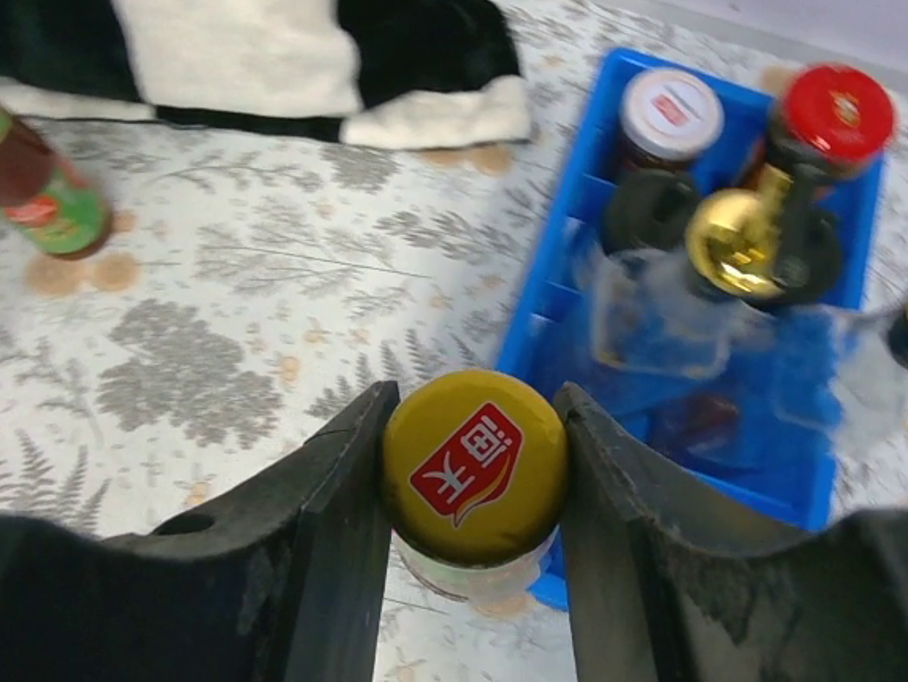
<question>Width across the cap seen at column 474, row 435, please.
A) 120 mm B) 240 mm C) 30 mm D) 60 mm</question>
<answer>C)</answer>
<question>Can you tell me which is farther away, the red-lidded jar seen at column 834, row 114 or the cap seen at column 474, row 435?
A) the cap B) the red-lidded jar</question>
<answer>B)</answer>
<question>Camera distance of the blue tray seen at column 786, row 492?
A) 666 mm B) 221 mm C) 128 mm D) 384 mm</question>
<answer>D)</answer>
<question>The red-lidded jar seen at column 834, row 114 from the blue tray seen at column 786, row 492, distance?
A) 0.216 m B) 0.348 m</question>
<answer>A)</answer>
